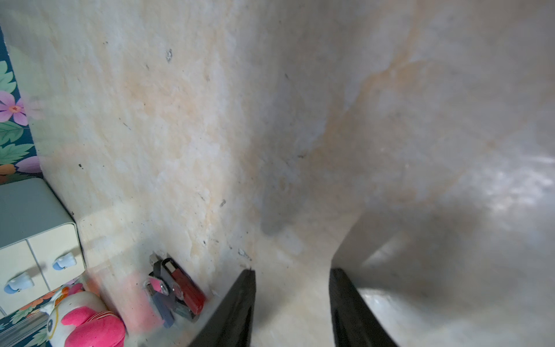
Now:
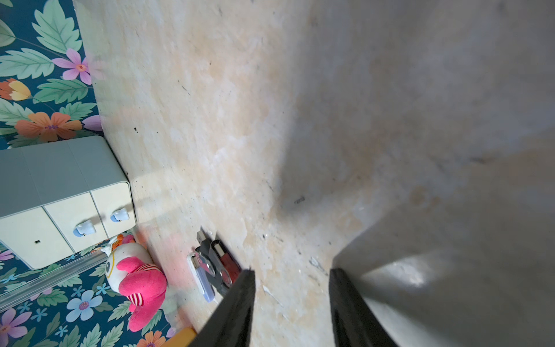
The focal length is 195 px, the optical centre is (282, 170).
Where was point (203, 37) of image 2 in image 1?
[137, 84]
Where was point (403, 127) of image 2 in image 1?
[265, 141]
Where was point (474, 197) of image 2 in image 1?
[306, 179]
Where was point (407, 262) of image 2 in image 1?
[289, 233]
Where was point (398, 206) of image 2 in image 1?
[275, 193]
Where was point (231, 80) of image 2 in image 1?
[162, 116]
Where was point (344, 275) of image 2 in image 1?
on the gripper
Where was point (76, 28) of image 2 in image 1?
[10, 70]
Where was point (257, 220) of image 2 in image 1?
[197, 229]
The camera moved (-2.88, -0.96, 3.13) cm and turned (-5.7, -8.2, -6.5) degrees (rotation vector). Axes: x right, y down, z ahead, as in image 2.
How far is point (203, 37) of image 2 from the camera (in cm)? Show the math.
Match in image 1: (137, 84)
Lens distortion: small, but non-square pixels can throw off triangulation
Estimated depth ≈ 10.4 cm
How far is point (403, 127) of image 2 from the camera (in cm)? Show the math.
Match in image 1: (265, 141)
Lens distortion: small
Corrected for the turn = (265, 141) rotated by (5.7, 8.2, 6.5) degrees = (297, 121)
Parallax in x = 297 - 403 = -106 px
Pixels from centre = 297 - 282 = 15 px
Depth = (focal length · move right - pixels from centre · move ahead) / parallax = (195 · (-2.88) - 15 · 3.13) / (-106) = (-561.6 - 46.95) / (-106) = -608.55 / (-106) = 5.7 cm
